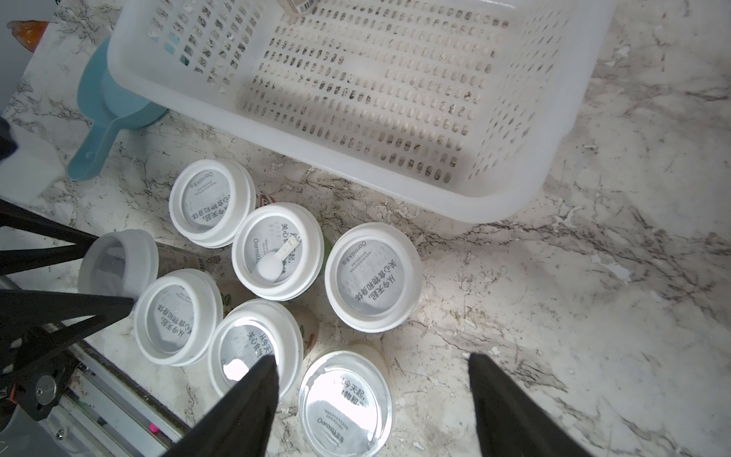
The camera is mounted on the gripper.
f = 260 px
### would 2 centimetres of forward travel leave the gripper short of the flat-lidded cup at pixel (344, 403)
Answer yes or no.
yes

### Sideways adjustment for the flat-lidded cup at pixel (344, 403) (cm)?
Maybe 1.7 centimetres left.

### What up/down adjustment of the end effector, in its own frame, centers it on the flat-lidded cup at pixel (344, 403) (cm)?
Move 9.9 centimetres down.

